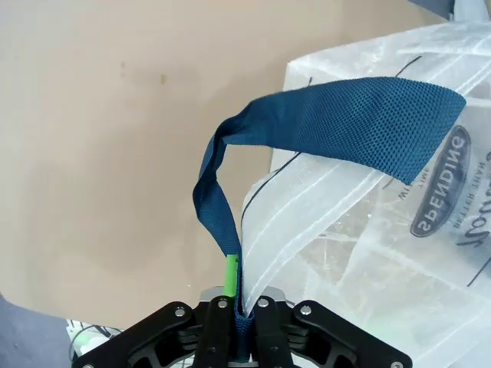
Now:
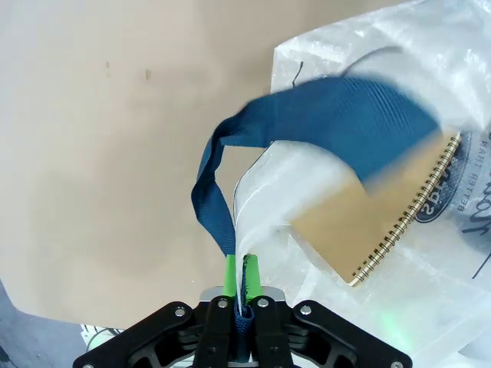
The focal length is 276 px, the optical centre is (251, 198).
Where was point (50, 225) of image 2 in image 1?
[46, 215]
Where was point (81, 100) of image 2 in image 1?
[90, 93]
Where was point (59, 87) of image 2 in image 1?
[68, 78]
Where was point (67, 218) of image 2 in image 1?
[64, 210]
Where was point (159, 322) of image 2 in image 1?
on the gripper
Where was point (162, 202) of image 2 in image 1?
[162, 201]
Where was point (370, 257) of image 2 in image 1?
moved
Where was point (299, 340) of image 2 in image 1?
on the gripper
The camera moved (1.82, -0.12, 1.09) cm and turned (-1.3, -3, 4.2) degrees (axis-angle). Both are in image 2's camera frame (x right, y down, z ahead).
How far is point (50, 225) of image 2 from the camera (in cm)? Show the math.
Same point in image 1: (46, 215)
Lens distortion: too large to triangulate
Depth ≈ 35.0 cm
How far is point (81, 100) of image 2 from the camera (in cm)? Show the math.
Same point in image 1: (90, 93)
Lens distortion: too large to triangulate
Depth ≈ 30.9 cm
